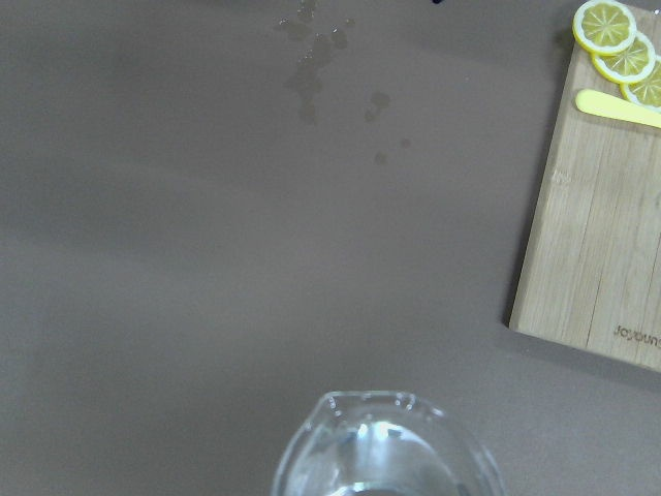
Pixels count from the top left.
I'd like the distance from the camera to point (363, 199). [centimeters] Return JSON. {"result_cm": 44}
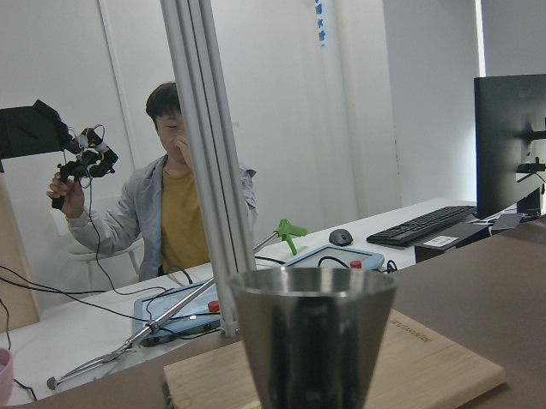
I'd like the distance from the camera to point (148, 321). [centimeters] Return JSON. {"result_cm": 86}
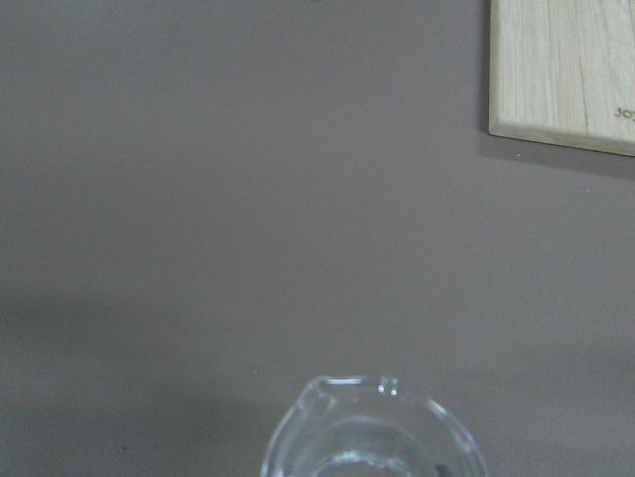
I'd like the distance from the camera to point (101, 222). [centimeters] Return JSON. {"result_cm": 30}
